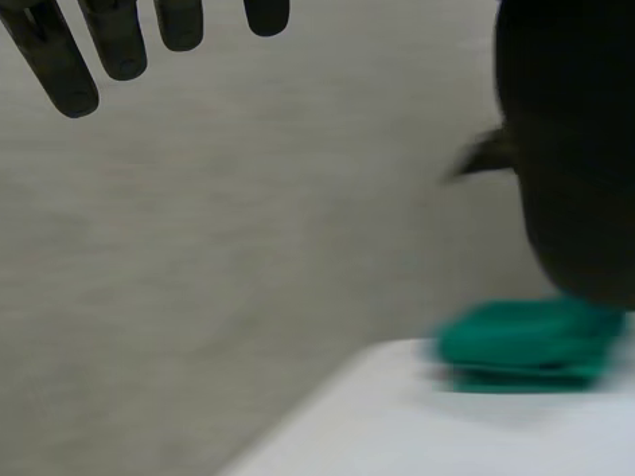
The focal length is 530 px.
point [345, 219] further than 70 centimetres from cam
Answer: Yep
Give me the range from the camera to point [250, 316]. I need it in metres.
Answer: 0.818 metres
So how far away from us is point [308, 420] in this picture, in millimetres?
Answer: 775 millimetres
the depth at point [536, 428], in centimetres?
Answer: 53.9 centimetres
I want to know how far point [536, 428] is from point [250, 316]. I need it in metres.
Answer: 0.430 metres
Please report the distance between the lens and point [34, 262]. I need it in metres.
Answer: 0.606 metres
